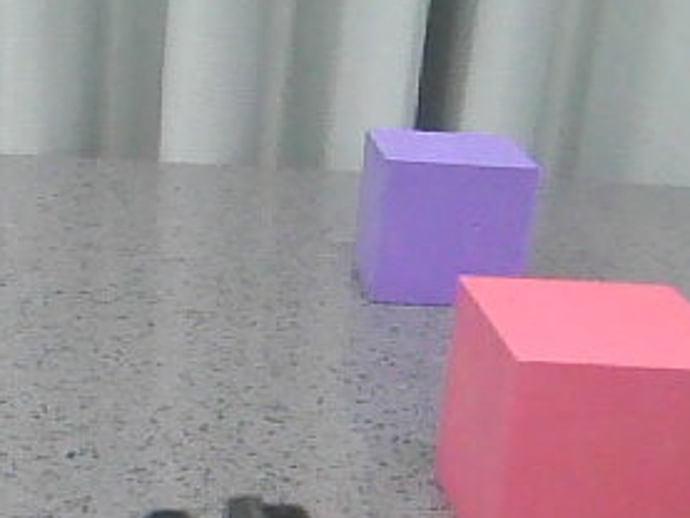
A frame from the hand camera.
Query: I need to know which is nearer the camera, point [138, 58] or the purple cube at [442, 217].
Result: The purple cube at [442, 217].
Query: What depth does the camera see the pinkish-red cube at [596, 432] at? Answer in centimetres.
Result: Approx. 29.7 centimetres.
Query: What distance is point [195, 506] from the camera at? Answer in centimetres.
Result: Approx. 32.6 centimetres.
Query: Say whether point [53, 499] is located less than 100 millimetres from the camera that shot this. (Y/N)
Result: N.
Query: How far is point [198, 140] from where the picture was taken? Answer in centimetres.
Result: Approx. 70.5 centimetres.
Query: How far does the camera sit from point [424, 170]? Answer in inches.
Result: Approx. 19.1 inches.
